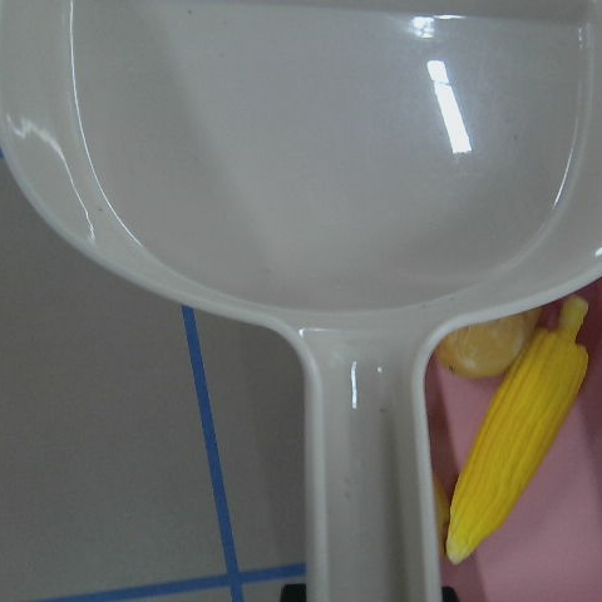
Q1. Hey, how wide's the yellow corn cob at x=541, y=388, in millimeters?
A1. Maybe 48 mm.

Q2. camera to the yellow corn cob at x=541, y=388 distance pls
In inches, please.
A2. 16.8 in or so.

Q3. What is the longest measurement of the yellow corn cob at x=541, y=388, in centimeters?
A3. It measures roughly 21.5 cm.

